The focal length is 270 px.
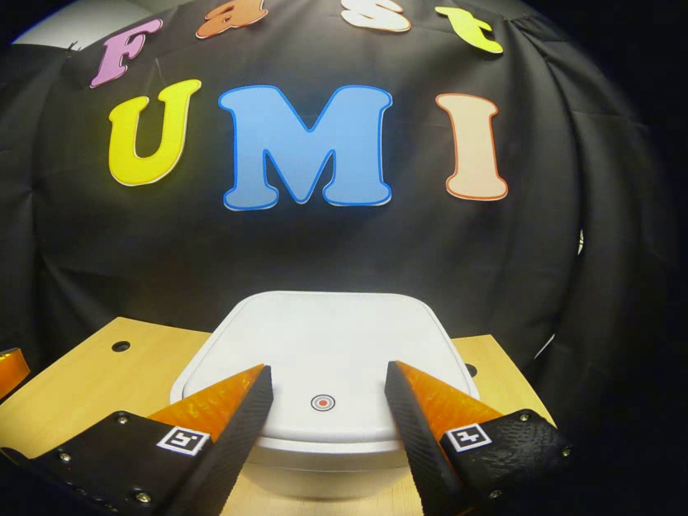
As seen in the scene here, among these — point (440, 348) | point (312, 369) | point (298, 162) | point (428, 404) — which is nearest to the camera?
point (428, 404)

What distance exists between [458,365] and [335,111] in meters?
0.505

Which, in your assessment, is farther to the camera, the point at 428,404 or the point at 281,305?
the point at 281,305

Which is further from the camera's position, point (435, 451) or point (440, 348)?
point (440, 348)

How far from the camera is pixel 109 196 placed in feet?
1.464

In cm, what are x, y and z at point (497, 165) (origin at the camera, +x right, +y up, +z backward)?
(37.1, 25.1, -52.2)

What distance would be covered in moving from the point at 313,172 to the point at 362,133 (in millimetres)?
133

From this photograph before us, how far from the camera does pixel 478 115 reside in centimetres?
47.8

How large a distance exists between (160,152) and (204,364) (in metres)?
0.538

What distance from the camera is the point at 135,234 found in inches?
19.14

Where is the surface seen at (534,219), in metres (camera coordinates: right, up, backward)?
(0.503, 0.117, -0.557)

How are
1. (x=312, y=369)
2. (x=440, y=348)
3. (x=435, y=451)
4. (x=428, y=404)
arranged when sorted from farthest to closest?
(x=440, y=348) → (x=312, y=369) → (x=428, y=404) → (x=435, y=451)

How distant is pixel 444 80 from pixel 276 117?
1.314 ft

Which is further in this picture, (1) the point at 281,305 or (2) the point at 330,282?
(2) the point at 330,282

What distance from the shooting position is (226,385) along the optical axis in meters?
0.113

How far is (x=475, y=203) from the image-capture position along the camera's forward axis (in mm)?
544

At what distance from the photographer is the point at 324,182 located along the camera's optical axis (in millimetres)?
487

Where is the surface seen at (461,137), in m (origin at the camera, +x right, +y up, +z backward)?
(0.265, 0.305, -0.494)

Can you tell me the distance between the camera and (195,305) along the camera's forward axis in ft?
1.838

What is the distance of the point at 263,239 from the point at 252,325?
1.068 feet

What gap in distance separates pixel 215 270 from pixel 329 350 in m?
0.436

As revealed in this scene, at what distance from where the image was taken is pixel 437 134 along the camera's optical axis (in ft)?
1.603

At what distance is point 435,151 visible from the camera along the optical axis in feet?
1.641
